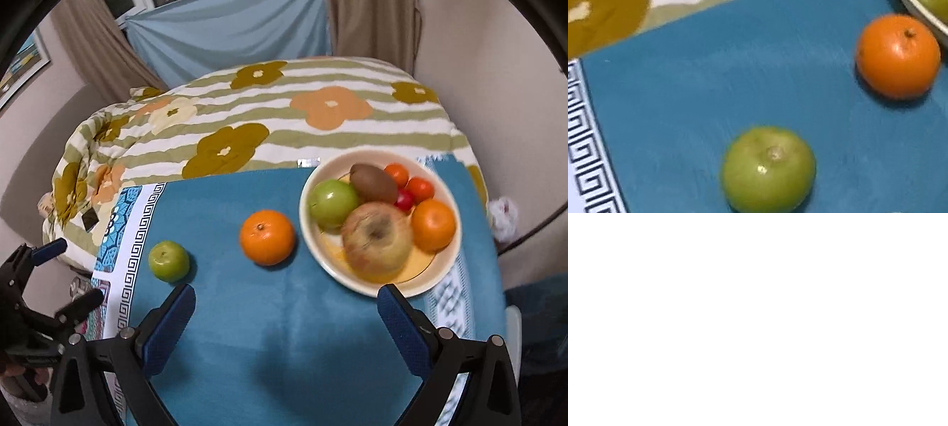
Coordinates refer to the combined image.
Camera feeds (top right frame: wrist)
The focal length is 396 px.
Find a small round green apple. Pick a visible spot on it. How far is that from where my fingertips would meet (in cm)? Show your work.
Where the fingertips would meet: pixel (706, 204), depth ≈ 13.1 cm
Small round green apple: pixel (768, 173), depth ≈ 19.4 cm
Ahead = object depth - fingertip depth = 19.4 - 13.1 = 6.3 cm
Right of the fingertips ≈ 3.1 cm
Down from the fingertips ≈ 0.1 cm
Total distance = √(ahead² + right² + down²) = √(6.3² + 3.1² + 0.1²) = 7.0 cm
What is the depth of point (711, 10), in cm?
32.6
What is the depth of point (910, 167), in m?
0.232
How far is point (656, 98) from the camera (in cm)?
27.8
